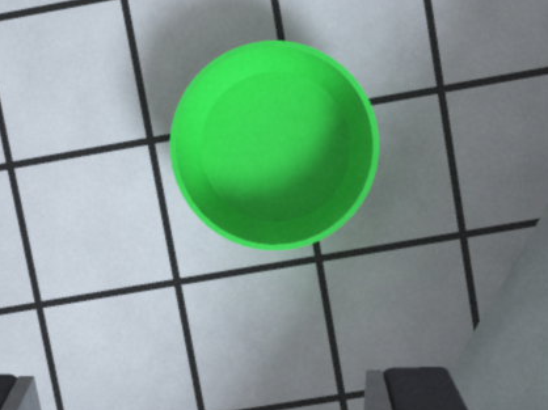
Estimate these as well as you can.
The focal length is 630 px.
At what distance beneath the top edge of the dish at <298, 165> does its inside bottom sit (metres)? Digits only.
0.02
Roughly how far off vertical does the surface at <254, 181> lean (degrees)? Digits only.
90
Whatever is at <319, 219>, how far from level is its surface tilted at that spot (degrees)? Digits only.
70
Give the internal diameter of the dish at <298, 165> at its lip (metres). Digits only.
0.07
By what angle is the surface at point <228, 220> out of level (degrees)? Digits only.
73
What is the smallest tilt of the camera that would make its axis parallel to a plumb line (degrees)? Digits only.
5
